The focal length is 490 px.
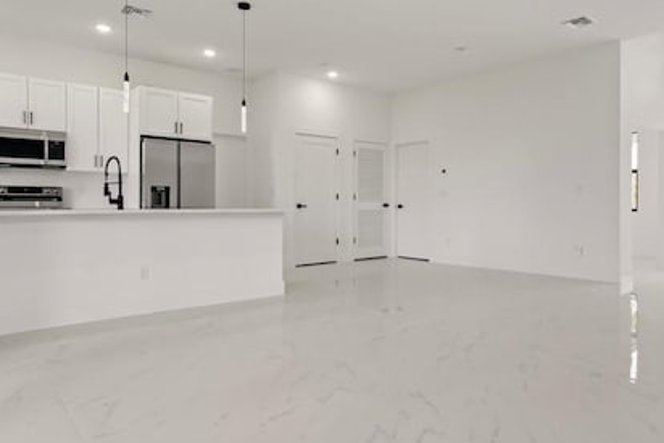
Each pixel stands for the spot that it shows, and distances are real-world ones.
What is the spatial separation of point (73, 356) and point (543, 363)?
9.63 ft

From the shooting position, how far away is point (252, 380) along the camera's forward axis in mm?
2698

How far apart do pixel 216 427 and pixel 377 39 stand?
473 cm

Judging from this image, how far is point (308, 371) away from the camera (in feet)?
9.30

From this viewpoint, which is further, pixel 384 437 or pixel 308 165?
pixel 308 165

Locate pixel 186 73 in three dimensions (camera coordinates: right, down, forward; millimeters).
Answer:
(-2054, -2109, 7000)

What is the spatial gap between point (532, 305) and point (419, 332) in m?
1.55

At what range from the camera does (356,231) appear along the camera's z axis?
8040 millimetres

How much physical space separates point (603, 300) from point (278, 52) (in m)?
4.72

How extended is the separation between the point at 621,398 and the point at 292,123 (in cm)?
574

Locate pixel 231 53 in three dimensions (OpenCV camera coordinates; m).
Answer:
(-1.28, -2.15, 6.29)

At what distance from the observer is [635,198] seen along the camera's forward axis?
7.85m

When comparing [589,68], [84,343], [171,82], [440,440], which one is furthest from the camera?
[171,82]

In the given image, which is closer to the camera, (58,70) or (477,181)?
(58,70)

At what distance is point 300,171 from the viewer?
24.0 feet

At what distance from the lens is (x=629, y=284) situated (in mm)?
5567

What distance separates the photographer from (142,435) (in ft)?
6.93

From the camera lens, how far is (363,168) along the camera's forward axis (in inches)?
321

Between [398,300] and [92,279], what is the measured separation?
2725mm

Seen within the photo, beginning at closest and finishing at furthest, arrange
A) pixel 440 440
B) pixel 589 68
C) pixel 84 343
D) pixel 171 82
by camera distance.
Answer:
pixel 440 440, pixel 84 343, pixel 589 68, pixel 171 82

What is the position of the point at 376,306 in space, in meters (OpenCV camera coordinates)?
(0.42, 0.79, 4.53)

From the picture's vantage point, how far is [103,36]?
568cm
